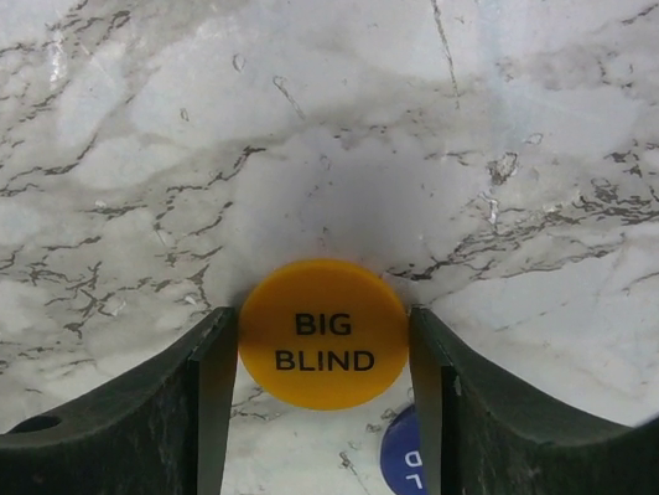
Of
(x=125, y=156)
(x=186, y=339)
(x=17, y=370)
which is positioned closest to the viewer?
(x=186, y=339)

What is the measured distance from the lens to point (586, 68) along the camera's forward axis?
124mm

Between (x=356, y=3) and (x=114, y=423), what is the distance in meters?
0.10

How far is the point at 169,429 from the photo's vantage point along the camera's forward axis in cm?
8.7

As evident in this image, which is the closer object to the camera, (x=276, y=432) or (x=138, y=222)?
(x=138, y=222)

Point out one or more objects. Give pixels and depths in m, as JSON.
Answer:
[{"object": "orange button", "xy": [322, 334], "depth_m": 0.146}]

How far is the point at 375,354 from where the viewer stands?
0.15 meters

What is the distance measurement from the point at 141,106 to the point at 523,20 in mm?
92

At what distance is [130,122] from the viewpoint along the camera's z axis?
5.28 inches

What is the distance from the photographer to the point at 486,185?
13.6 centimetres

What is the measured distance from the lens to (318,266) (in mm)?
142

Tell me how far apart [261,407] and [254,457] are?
2.1 centimetres

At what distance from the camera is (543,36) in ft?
0.40

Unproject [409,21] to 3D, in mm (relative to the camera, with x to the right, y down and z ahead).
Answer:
(18, -51, 122)

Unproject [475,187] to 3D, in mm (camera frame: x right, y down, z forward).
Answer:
(37, -15, 137)

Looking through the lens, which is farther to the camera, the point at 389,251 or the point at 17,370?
the point at 17,370

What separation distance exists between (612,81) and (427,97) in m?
0.04

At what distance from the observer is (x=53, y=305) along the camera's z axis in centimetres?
15.6
